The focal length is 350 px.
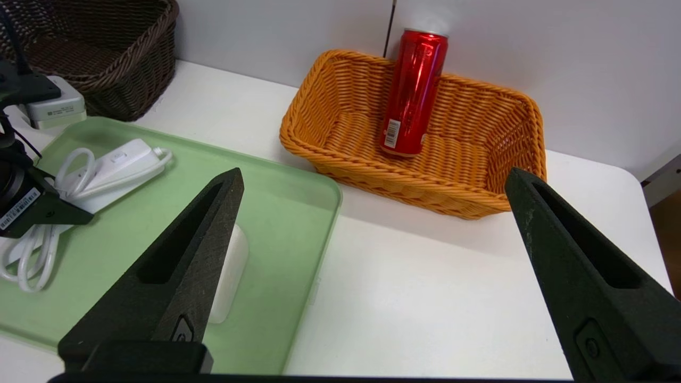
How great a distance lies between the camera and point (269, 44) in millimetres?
512

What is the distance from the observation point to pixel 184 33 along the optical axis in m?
0.54

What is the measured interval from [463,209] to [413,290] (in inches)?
4.48

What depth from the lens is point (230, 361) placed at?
0.32 m

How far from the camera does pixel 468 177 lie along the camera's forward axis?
462 mm

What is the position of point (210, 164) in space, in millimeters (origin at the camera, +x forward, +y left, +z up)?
(454, 174, 38)

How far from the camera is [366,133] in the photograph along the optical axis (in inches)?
19.69

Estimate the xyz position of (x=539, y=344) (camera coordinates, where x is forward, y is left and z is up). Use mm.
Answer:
(356, -204, -157)

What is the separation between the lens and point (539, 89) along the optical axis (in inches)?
17.88

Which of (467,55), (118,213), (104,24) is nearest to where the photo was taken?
(118,213)

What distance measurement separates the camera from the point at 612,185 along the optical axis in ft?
1.62

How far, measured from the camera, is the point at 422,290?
1.247 feet

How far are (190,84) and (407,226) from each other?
40.5 centimetres

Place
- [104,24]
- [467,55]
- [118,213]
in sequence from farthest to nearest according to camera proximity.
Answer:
[104,24], [467,55], [118,213]

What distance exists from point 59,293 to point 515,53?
0.58 metres

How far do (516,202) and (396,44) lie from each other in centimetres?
40.5

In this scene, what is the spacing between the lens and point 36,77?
0.29 meters

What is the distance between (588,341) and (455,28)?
1.406 ft

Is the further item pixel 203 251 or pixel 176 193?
pixel 176 193

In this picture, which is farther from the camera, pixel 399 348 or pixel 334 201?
pixel 334 201

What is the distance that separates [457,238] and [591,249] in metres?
0.35

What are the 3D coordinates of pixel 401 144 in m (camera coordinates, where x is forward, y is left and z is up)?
(0.437, -0.073, 0.062)

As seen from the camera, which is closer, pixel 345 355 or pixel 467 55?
pixel 345 355
